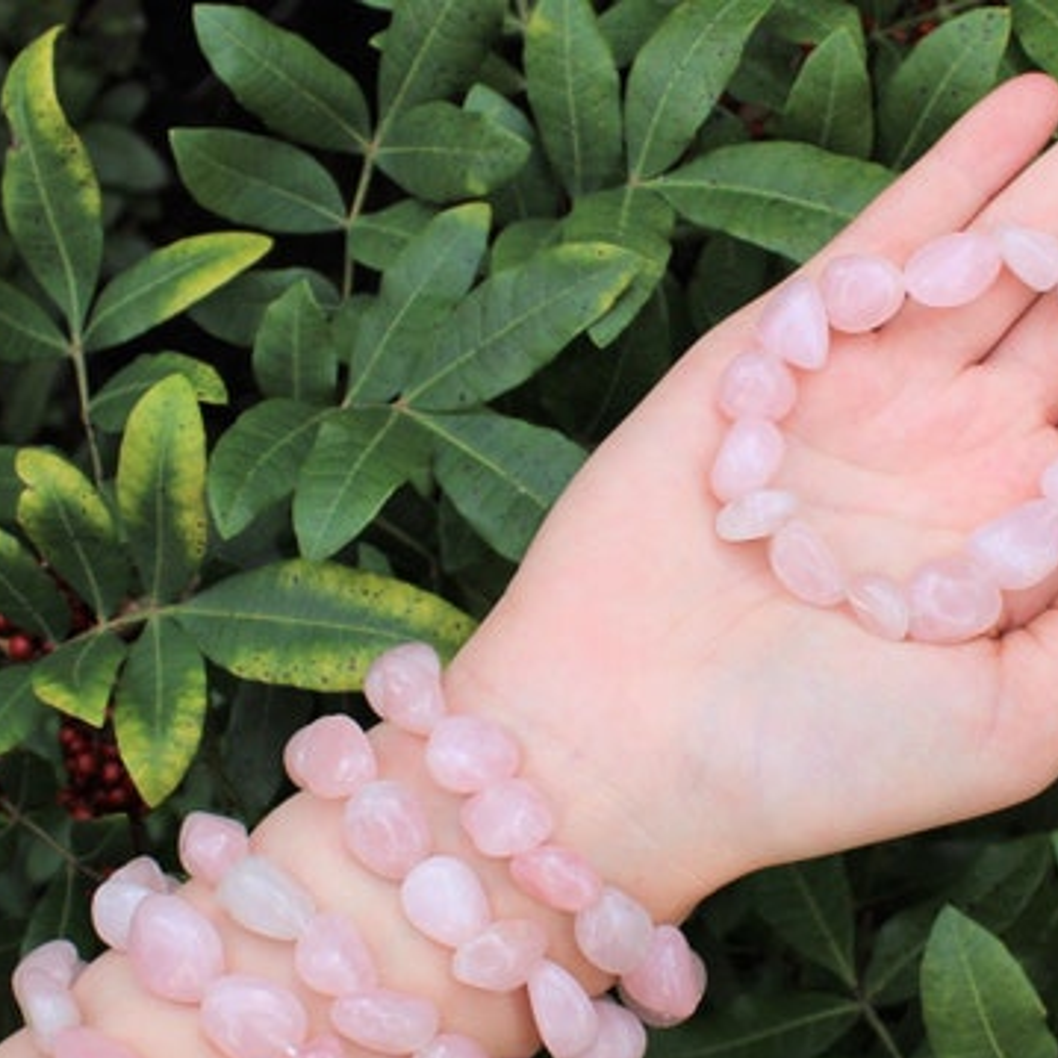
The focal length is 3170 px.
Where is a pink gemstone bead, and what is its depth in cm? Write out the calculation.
Location: (251, 1021)
Opposite edges: (201, 1000), (302, 1041)
Apparent size = sqrt((302 - 201)**2 + (1041 - 1000)**2) = 109 px
True size ~ 1.8 cm
Depth = focal length * true size / apparent size = 3170 * 1.8 / 109 = 52.3 cm
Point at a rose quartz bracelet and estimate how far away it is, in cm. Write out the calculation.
Location: (529, 862)
Opposite edges: (352, 720), (640, 1056)
Apparent size = sqrt((640 - 352)**2 + (1056 - 720)**2) = 443 px
True size ~ 7.5 cm
Depth = focal length * true size / apparent size = 3170 * 7.5 / 443 = 53.7 cm
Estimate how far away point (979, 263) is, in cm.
56.0
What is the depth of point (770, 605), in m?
0.549
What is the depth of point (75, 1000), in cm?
54.3
